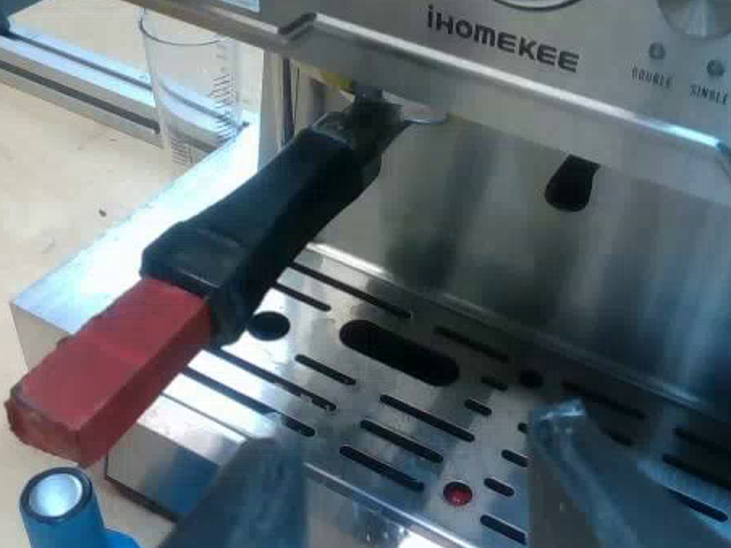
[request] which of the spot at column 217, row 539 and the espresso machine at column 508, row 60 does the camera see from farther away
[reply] espresso machine at column 508, row 60
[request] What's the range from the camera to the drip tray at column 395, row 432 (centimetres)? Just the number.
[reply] 38.6
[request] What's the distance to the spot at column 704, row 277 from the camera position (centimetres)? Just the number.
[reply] 37.1
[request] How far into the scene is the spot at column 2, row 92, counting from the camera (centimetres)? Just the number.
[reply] 67.3
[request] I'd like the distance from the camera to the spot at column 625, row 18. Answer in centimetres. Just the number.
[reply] 21.4
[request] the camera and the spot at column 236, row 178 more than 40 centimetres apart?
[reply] Yes
